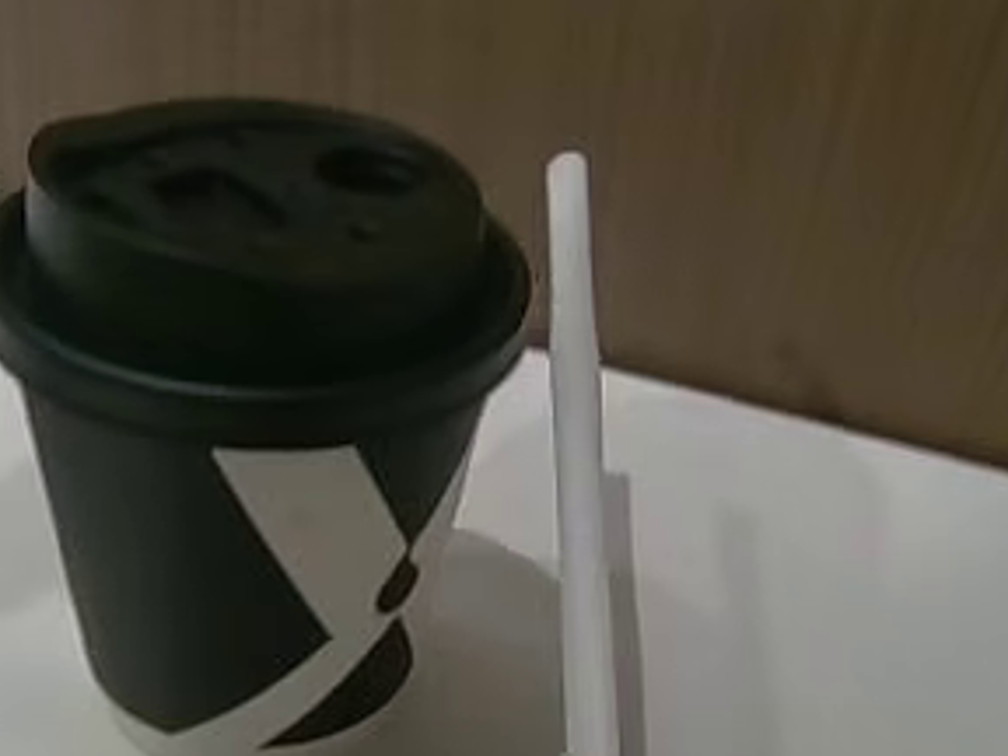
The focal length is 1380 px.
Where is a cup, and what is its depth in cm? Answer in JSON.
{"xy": [253, 306], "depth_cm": 19.2}
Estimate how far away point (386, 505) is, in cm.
21.7
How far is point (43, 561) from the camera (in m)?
0.30
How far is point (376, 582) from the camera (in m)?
0.23
